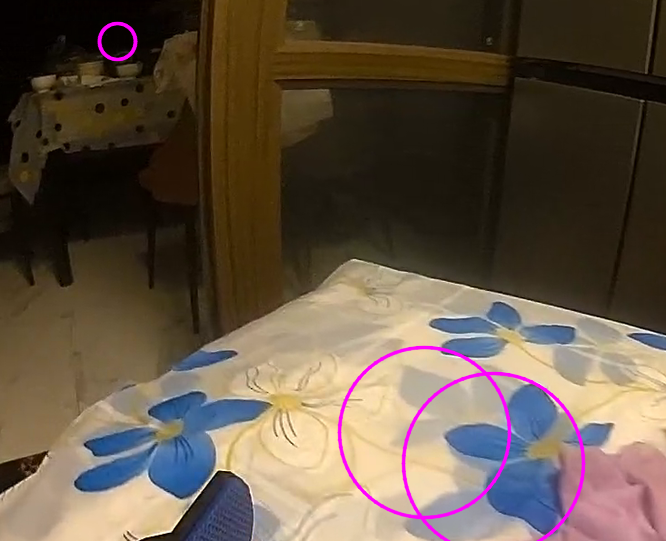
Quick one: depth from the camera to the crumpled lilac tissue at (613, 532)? 0.6 ft
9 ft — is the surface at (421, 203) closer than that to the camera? Yes
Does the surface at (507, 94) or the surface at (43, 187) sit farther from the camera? The surface at (43, 187)
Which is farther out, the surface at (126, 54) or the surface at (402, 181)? The surface at (126, 54)
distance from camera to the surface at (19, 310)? 6.2 ft
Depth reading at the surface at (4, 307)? 6.3 ft
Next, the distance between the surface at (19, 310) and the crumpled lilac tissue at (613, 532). 7.1 ft
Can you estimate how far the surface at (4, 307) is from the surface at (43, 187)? 1.5 ft
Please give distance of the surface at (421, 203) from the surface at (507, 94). 1.0 ft
